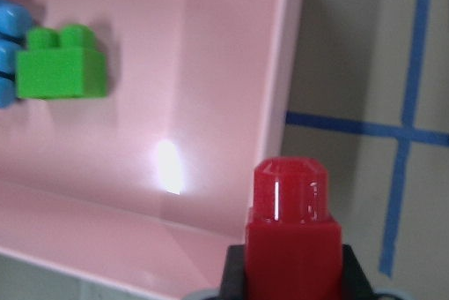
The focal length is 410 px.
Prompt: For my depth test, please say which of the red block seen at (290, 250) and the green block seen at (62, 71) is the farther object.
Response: Ranking the red block seen at (290, 250) and the green block seen at (62, 71) by depth, the farther comes out as the green block.

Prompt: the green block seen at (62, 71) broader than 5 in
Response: No

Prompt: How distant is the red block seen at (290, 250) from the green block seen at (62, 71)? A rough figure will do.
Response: From the green block seen at (62, 71) to the red block seen at (290, 250) it is 27 cm.

